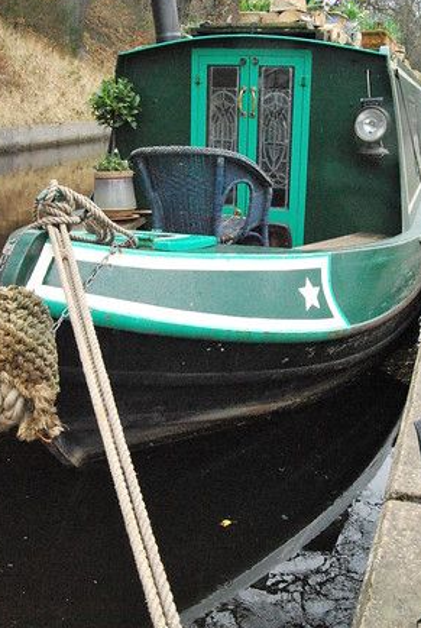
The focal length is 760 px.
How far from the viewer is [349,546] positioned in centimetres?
370

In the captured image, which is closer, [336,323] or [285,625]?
[285,625]

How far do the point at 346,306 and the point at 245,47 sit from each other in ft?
7.07

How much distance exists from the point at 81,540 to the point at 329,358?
1785 mm

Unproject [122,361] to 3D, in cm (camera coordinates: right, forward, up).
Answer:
(-42, 362, -22)

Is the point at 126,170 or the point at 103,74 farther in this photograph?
the point at 103,74

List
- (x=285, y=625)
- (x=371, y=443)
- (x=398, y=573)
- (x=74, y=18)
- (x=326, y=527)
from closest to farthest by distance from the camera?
(x=398, y=573)
(x=285, y=625)
(x=326, y=527)
(x=371, y=443)
(x=74, y=18)

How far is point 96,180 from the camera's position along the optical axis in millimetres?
5198

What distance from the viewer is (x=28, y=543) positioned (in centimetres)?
359

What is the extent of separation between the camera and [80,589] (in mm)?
3287

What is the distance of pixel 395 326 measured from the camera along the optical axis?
18.6 feet

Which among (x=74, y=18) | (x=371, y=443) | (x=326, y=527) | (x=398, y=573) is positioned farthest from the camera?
(x=74, y=18)

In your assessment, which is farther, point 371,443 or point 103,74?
point 103,74

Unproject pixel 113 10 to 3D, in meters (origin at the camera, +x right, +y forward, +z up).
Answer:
(-4.02, 30.90, 12.56)

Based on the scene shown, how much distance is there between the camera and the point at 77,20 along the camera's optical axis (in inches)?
876

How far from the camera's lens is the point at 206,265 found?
3.61 meters

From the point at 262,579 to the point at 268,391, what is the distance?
1155 mm

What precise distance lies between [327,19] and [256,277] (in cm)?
333

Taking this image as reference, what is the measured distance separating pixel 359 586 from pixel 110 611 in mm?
1085

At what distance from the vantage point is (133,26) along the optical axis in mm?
31070

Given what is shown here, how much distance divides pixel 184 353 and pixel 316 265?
2.91ft

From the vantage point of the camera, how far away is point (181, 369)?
3775mm

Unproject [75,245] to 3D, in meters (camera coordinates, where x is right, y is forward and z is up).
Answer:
(-0.62, 3.50, 0.32)
